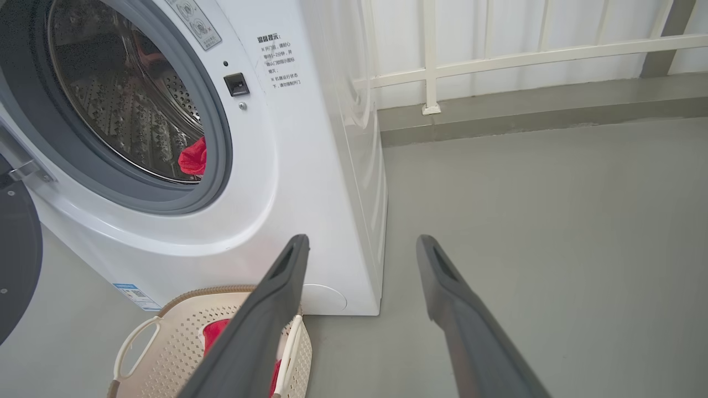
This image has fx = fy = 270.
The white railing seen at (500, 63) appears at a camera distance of 1005mm.
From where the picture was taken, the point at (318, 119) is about 292mm away.
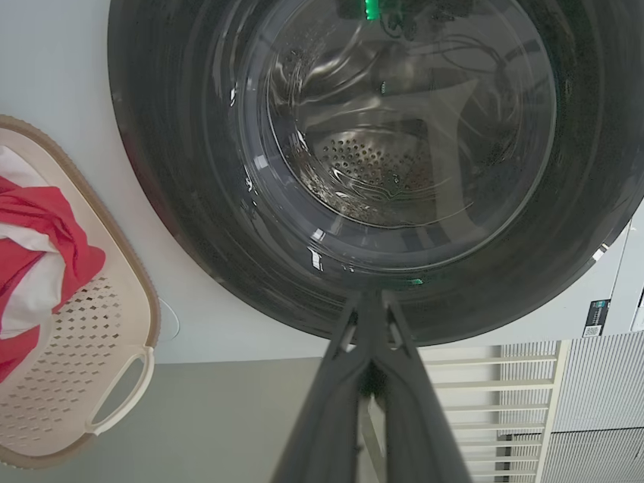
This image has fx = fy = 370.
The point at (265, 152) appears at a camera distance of 410mm.
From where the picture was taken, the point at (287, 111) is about 391mm away.
